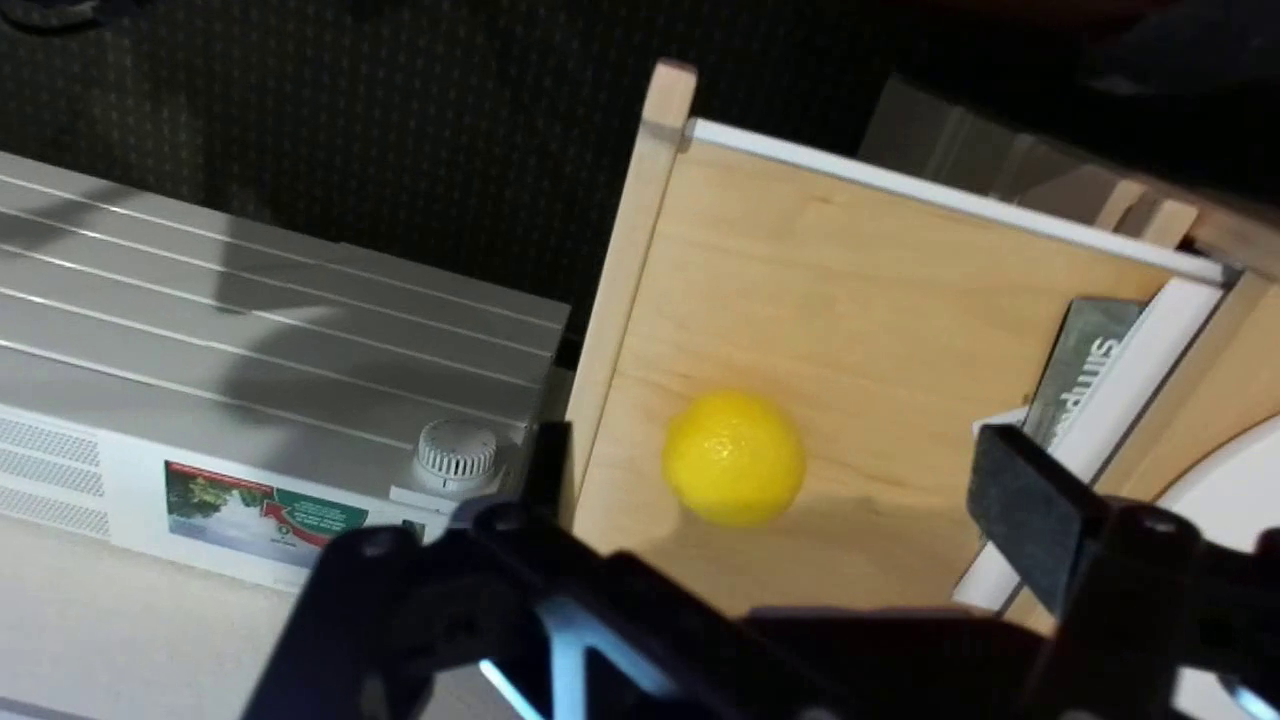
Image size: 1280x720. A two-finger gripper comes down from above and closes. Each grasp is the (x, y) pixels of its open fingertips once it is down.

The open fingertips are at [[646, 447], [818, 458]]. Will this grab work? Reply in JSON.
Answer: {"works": true}

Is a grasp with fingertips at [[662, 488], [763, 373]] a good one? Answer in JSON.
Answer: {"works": true}

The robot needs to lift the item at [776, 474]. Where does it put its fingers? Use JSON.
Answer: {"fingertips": [[646, 453], [819, 443]]}

